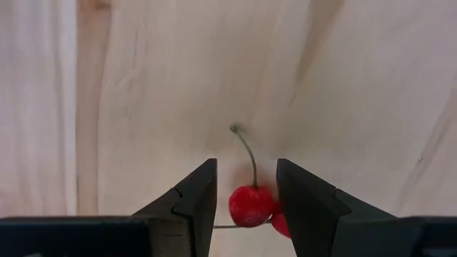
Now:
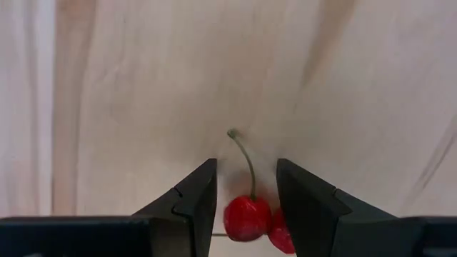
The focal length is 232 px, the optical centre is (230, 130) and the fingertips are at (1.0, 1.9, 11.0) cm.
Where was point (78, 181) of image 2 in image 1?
[98, 178]
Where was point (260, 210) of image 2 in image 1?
[263, 197]
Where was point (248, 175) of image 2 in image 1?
[250, 166]
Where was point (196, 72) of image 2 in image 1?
[200, 73]
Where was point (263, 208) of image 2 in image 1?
[266, 196]
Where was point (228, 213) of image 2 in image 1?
[233, 201]
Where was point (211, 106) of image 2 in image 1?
[214, 103]
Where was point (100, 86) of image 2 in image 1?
[116, 89]
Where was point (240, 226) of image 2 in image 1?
[244, 213]
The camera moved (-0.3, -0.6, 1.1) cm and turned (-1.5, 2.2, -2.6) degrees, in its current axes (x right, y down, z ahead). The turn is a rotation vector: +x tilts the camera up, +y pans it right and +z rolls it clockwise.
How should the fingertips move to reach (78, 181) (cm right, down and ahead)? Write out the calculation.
Same point in image 1: (98, 178)
Lens distortion: small
Corrected for the turn = (98, 178) rotated by (1.5, -2.2, 2.6) degrees = (85, 166)
Parallax in y = 166 - 181 = -15 px
Pixels from centre = 166 - 130 = 36 px
Depth = (focal length * move down - pixels from centre * move ahead) / parallax = (232 * (-0.6) - 36 * 1.1) / (-15) = (-139.2 - 39.6) / (-15) = -178.8 / (-15) = 11.9 cm
Right of the camera = (x - centre x) * depth / focal length = (78 - 230) * 11.9 / 232 = -7.8 cm
Down from the camera = (y - centre y) * depth / focal length = (181 - 130) * 11.9 / 232 = 2.6 cm
Offset = (right, down, depth) - fingertips = (-7.8, 2.6, 11.9) - (1.0, 1.9, 11.0) = (-8.8, 0.7, 0.9) cm
Is that point where the fingertips would close? no
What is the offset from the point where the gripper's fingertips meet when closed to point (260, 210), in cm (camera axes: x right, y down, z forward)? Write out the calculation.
Same point in image 1: (263, 197)
Lens distortion: small
Corrected for the turn = (263, 197) rotated by (1.5, -2.2, 2.6) degrees = (251, 191)
Parallax in y = 191 - 210 = -19 px
Pixels from centre = 191 - 130 = 61 px
Depth = (focal length * move down - pixels from centre * move ahead) / parallax = (232 * (-0.6) - 61 * 1.1) / (-19) = (-139.2 - 67.1) / (-19) = -206.3 / (-19) = 10.9 cm
Right of the camera = (x - centre x) * depth / focal length = (260 - 230) * 10.9 / 232 = 1.4 cm
Down from the camera = (y - centre y) * depth / focal length = (210 - 130) * 10.9 / 232 = 3.8 cm
Offset = (right, down, depth) - fingertips = (1.4, 3.8, 10.9) - (1.0, 1.9, 11.0) = (0.4, 1.9, -0.1) cm
Is that point where the fingertips would close? maybe
